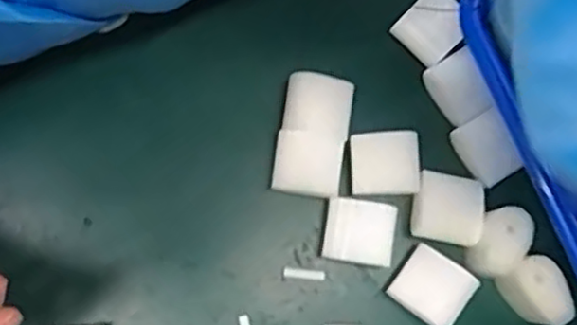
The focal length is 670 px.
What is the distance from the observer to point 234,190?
38.2 cm

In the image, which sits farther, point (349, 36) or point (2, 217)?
point (349, 36)

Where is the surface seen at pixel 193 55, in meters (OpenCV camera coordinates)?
(-0.055, -0.063, 0.388)

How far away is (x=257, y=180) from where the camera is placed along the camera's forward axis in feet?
1.255

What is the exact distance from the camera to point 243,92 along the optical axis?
1.268 feet

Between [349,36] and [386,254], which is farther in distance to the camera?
[349,36]

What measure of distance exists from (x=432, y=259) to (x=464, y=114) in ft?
0.272

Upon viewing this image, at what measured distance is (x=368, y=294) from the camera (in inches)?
14.86

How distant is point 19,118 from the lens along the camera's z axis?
37.3 centimetres

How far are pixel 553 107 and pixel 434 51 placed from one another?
13.3 cm

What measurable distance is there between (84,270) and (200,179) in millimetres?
82

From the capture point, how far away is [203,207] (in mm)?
380

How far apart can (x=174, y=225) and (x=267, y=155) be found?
6.6cm

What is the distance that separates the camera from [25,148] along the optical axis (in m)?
0.370

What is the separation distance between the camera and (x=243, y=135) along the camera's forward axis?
38.5 cm

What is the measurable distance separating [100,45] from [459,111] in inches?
8.22

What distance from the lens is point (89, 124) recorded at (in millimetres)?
378

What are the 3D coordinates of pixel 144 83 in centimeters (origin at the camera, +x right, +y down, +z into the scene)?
(-8.4, -4.6, 38.3)

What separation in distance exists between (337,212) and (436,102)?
0.295 ft

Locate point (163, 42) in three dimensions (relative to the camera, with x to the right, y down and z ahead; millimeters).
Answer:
(-74, -71, 389)
